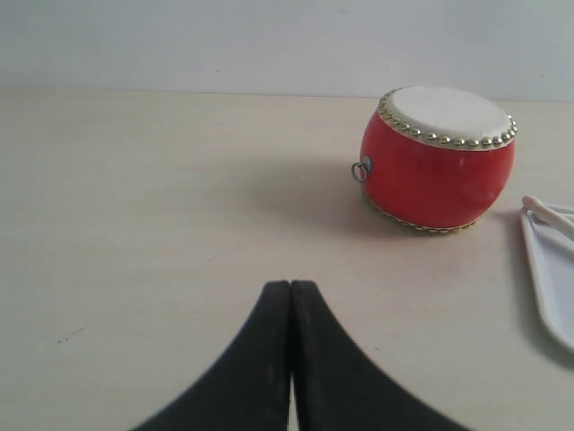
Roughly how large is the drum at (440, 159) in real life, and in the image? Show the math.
True size ≈ 13.3 cm
Edge pixels: (365, 131), (505, 184)
Apparent size = √((505 − 365)² + (184 − 131)²) = 150 px
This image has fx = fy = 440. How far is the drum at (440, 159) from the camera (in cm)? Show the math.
Distance = focal length × true size ÷ apparent size = 440 × 13.3 ÷ 150 = 39.0 cm
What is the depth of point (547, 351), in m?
0.32
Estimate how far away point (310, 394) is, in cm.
6.9
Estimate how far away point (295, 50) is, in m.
0.63
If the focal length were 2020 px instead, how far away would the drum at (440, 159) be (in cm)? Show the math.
Distance = focal length × true size ÷ apparent size = 2020 × 13.3 ÷ 150 = 179.1 cm
